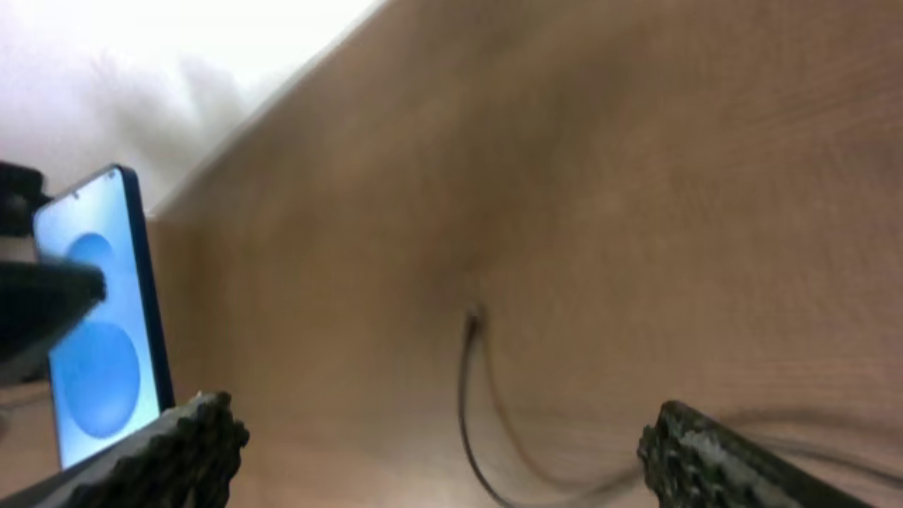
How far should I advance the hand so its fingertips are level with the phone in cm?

Counting only the direction the gripper points, the phone is ahead of the jaw tips by 9.9 centimeters.

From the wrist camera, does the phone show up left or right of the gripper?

To grasp the phone, the jaws have to slide left.

